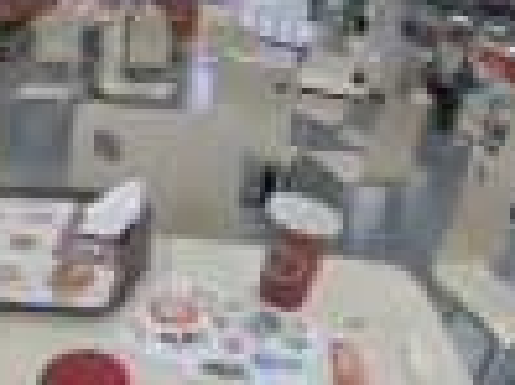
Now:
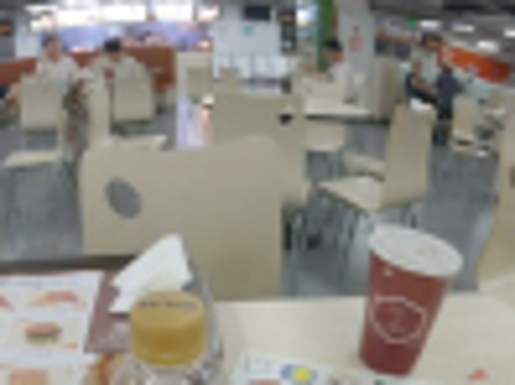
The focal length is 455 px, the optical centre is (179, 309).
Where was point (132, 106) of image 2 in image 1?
[147, 53]
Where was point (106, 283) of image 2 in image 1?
[78, 211]
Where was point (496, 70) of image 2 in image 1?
out of view
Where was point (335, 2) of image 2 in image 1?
out of view
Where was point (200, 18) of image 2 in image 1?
out of view
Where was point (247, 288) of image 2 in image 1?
[202, 233]
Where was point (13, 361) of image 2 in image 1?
out of view
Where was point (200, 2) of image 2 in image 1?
out of view
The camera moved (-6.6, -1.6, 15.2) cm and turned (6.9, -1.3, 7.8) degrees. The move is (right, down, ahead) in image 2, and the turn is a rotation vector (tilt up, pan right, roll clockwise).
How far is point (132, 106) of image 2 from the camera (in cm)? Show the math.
Match in image 1: (147, 53)
Lens distortion: too large to triangulate
Estimated depth ≈ 339.9 cm
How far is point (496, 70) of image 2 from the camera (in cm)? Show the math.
Match in image 1: out of view, so can't triangulate
Estimated depth ≈ 545.9 cm
